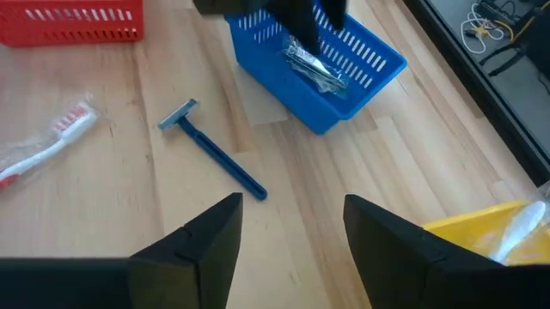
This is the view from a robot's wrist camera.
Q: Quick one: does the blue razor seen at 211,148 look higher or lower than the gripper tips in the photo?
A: higher
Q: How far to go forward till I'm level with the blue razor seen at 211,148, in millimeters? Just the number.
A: 140
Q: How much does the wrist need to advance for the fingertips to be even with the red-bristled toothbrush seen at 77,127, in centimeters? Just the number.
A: 12.9
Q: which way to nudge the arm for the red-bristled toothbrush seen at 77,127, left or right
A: left
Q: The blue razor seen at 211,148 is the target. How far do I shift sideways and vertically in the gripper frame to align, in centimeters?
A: 6.6 left, 2.6 down
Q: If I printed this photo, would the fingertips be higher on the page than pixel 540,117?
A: no
